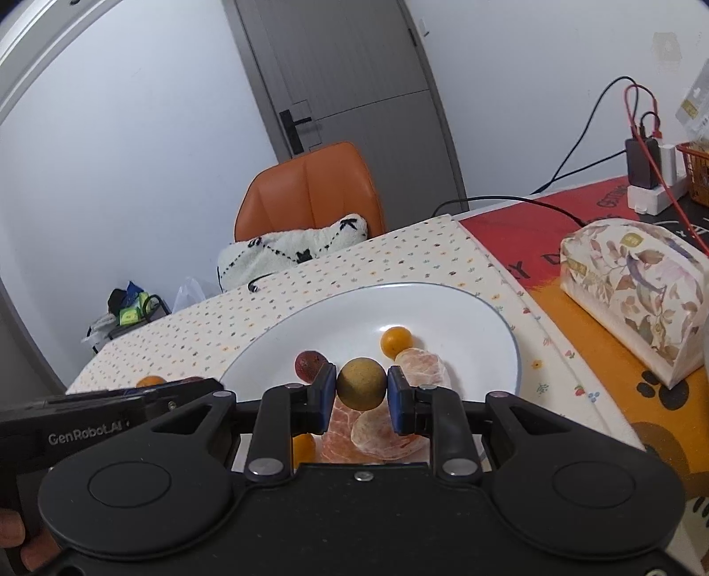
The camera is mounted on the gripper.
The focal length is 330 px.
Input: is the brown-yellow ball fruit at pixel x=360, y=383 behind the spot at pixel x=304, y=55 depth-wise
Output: No.
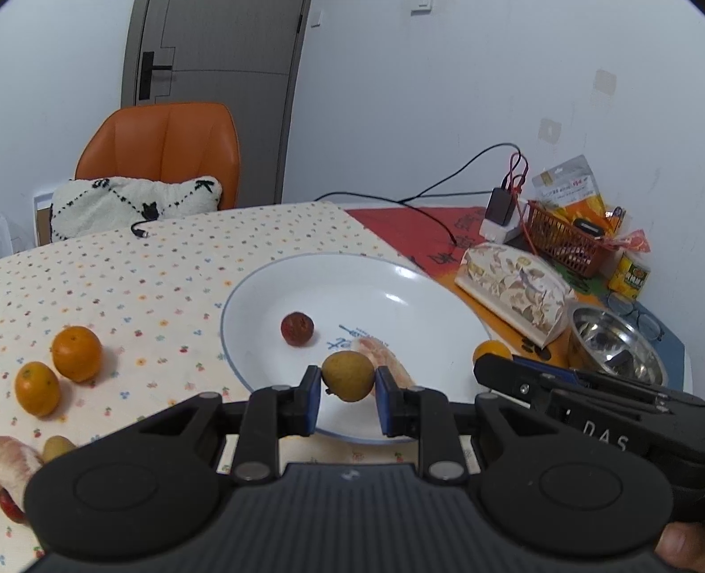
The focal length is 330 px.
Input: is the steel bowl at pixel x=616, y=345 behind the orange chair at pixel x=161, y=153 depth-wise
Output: No.
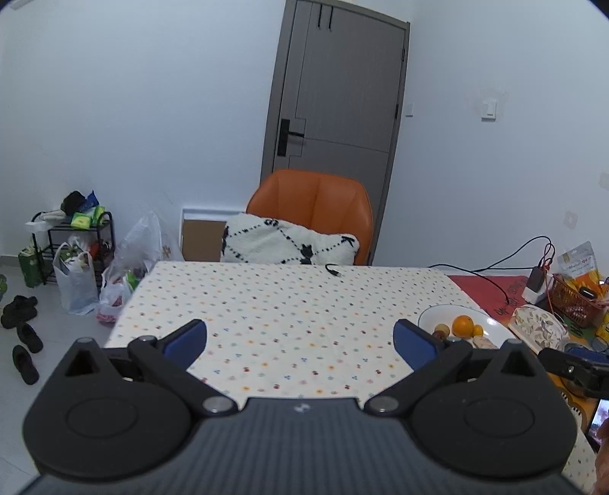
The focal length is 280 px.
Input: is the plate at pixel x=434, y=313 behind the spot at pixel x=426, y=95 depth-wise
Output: No.
